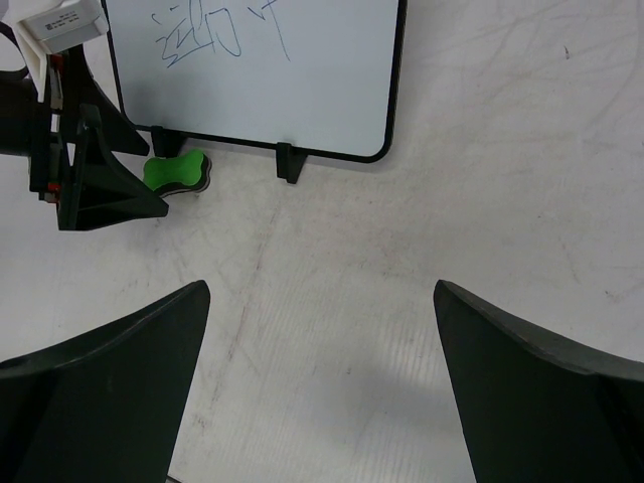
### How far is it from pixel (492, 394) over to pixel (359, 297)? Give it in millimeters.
Around 211 mm.

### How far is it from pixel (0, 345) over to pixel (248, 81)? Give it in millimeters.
Around 382 mm.

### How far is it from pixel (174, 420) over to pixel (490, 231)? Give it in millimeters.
Around 254 mm.

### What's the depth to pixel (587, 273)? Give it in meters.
It's about 0.267 m away.

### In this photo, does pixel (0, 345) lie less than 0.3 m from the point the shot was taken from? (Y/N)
N

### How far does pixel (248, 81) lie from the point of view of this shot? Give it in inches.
It's 13.2 in away.

